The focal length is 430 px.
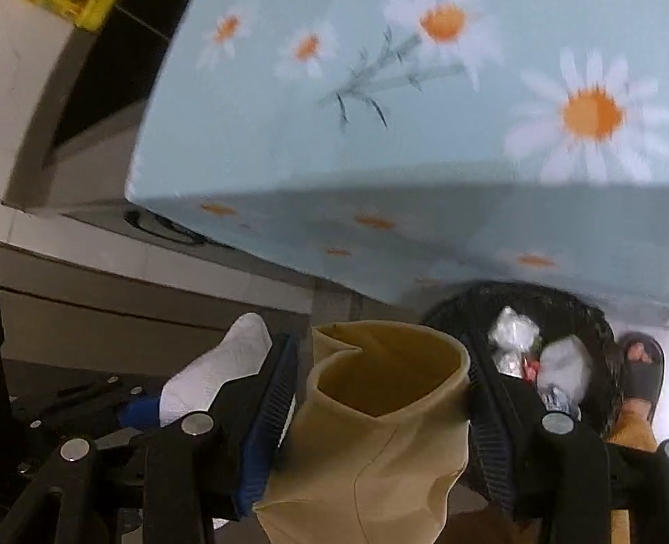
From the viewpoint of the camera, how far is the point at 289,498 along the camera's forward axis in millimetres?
96

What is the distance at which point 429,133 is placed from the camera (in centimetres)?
14.3

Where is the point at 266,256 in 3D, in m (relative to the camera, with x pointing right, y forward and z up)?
(-0.064, 0.398, 0.015)

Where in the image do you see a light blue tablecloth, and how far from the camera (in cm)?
(586,23), 11.1 cm

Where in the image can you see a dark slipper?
[642, 370]

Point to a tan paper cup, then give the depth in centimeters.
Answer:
(379, 445), 9.9 centimeters

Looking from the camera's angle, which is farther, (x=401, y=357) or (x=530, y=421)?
(x=401, y=357)

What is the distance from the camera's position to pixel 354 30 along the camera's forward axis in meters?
0.177

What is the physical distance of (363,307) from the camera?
1149mm

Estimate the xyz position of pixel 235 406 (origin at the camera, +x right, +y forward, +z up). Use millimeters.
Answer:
(-23, 90, -30)

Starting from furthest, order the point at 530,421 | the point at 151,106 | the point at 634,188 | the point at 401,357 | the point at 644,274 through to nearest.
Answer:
1. the point at 151,106
2. the point at 644,274
3. the point at 401,357
4. the point at 634,188
5. the point at 530,421

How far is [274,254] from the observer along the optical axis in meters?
0.388

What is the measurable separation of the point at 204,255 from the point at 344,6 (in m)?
0.794

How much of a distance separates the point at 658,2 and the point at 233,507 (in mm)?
192

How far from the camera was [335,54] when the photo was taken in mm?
180

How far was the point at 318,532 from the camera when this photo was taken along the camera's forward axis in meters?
0.097

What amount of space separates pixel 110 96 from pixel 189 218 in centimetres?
49.2

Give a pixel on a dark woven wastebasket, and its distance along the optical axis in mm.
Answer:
(607,334), 362 mm

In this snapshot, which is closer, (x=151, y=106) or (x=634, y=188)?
(x=634, y=188)

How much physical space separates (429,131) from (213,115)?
14.5cm

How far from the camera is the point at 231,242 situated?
364 mm
